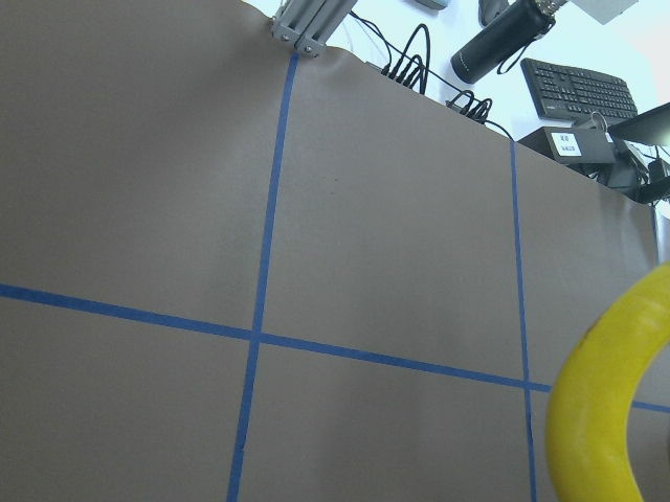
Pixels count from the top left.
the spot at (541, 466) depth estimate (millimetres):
631
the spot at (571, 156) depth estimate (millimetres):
959
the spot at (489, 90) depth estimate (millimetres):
1002
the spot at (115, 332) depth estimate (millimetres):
420
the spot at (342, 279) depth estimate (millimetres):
555
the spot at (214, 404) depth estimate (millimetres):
444
